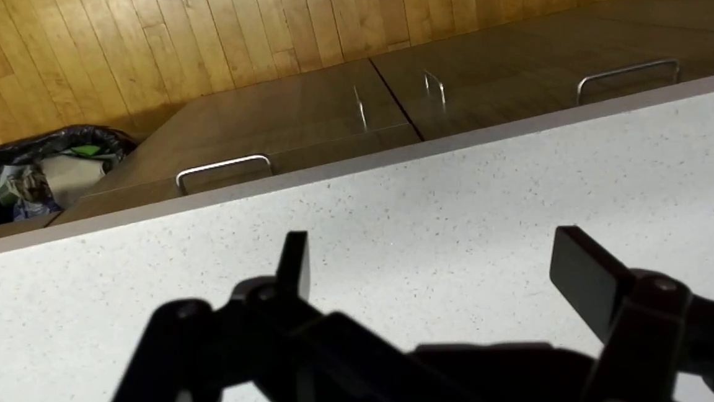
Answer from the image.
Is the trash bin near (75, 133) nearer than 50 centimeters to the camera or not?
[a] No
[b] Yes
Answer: a
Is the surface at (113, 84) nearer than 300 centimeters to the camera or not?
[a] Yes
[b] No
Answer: a
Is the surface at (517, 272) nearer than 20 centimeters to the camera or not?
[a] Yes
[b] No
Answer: b
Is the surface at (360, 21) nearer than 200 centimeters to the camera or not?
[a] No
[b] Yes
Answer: b
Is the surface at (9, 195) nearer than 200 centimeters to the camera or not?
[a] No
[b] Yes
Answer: b
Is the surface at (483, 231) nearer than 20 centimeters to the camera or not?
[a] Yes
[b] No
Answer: b
